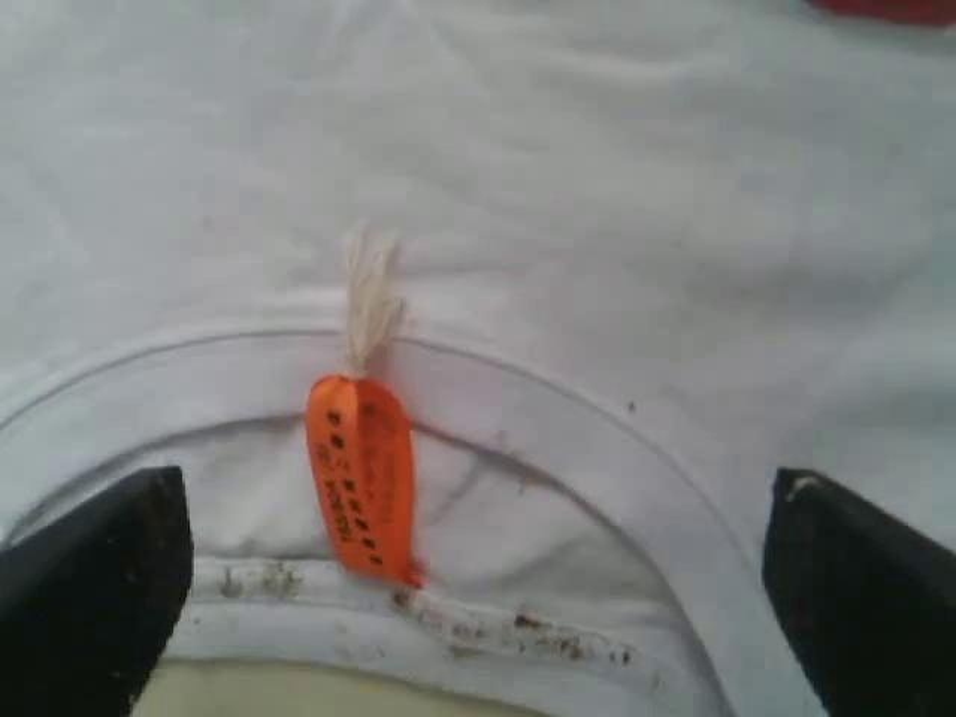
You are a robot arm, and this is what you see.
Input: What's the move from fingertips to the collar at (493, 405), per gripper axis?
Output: right: 0.2 cm, up: 0.3 cm and forward: 3.5 cm
